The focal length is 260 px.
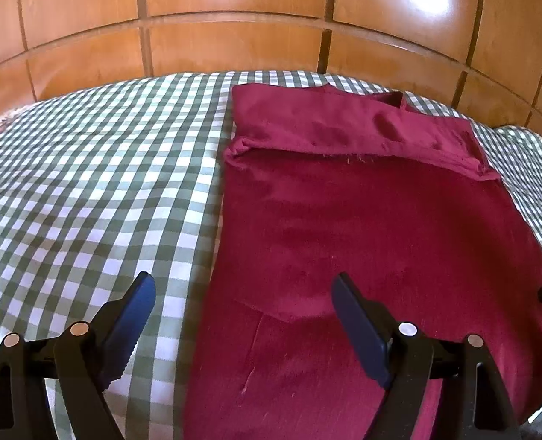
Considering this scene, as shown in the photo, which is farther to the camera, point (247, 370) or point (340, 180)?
point (340, 180)

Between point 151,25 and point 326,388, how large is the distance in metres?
0.65

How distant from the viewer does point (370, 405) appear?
4.89 inches

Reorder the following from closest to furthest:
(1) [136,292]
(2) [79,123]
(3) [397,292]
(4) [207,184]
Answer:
(1) [136,292] < (3) [397,292] < (4) [207,184] < (2) [79,123]

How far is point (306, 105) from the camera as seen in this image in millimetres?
343

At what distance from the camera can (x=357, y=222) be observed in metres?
0.23

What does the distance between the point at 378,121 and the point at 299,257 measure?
260mm

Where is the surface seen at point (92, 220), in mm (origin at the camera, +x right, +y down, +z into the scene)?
(-167, 1, 210)

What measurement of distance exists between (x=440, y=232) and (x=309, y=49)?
1.507ft

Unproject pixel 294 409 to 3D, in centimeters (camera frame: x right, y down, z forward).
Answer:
(1.6, 10.6, 12.2)

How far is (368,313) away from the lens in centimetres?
8.3

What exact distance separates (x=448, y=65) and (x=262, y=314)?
0.71 m

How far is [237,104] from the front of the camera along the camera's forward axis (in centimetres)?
35.5

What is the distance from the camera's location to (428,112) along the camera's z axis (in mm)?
464

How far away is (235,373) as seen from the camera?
0.14m

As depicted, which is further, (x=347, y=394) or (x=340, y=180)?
(x=340, y=180)

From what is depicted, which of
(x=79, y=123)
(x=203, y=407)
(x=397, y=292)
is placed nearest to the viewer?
(x=203, y=407)

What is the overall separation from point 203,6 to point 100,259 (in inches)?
20.27

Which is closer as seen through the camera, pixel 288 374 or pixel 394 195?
pixel 288 374

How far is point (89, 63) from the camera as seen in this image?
44.8cm

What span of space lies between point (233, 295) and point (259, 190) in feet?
0.37

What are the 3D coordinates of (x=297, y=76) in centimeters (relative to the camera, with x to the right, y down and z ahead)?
(5.9, -28.7, 47.9)

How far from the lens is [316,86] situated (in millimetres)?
460
